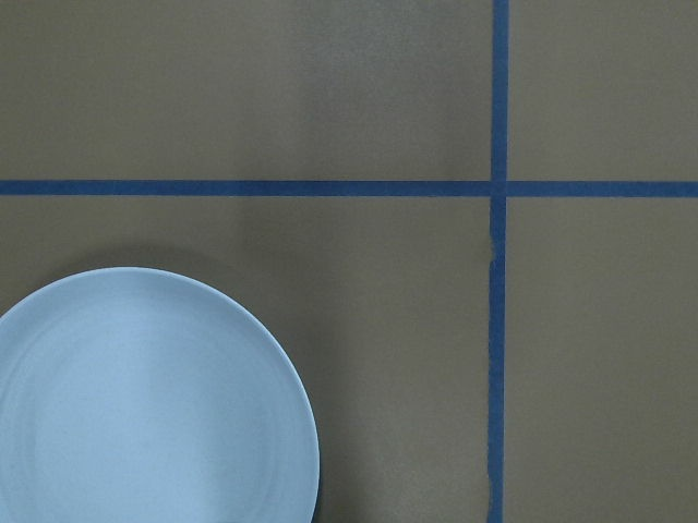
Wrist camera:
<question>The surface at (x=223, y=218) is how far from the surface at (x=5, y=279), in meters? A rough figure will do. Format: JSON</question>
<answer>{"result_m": 0.15}</answer>
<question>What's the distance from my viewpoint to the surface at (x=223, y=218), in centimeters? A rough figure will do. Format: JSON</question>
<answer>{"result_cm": 33}</answer>
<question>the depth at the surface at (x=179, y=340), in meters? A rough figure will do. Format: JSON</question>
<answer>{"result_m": 0.32}</answer>
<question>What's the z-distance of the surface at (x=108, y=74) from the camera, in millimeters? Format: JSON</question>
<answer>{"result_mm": 327}</answer>
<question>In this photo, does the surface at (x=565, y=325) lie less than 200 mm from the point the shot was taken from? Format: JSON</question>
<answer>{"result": false}</answer>
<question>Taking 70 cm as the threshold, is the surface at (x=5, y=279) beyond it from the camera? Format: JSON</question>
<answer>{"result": false}</answer>
